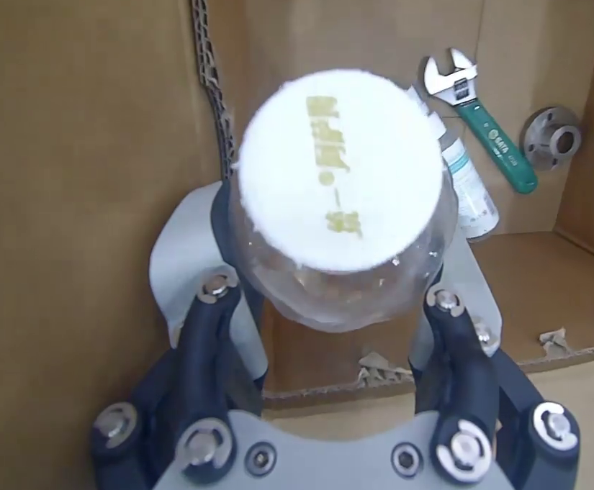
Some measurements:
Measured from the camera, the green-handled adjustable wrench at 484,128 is 10 inches away.
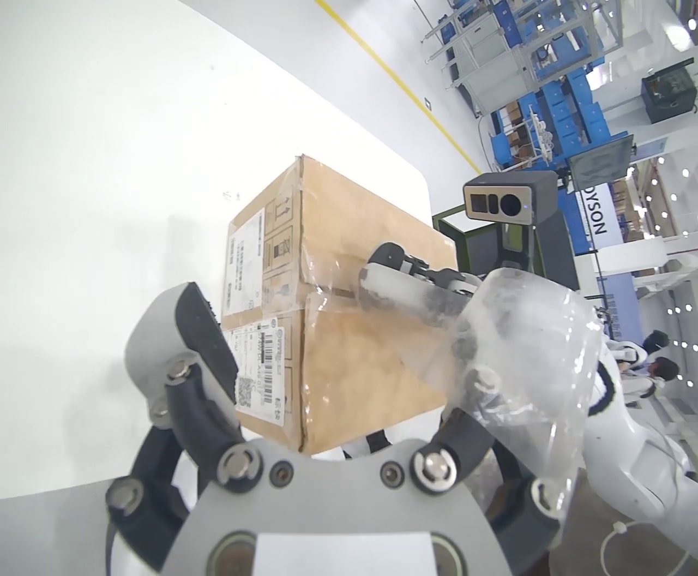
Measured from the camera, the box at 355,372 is 9 inches away.
